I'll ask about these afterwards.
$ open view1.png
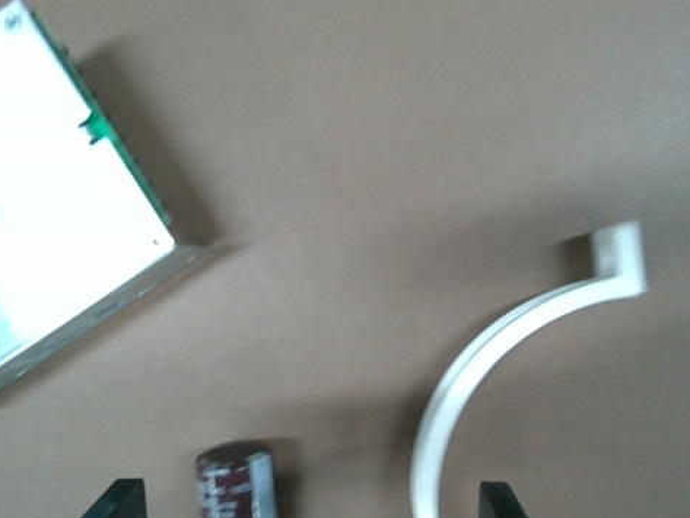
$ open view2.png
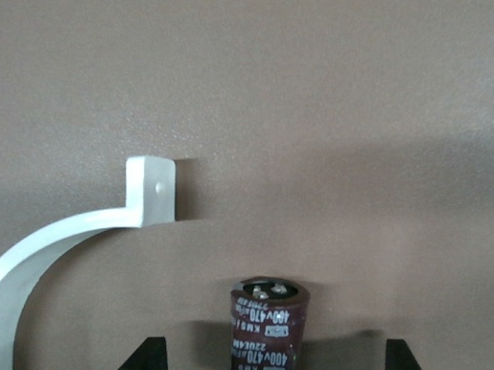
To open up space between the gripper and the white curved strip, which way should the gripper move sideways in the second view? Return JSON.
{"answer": "right"}
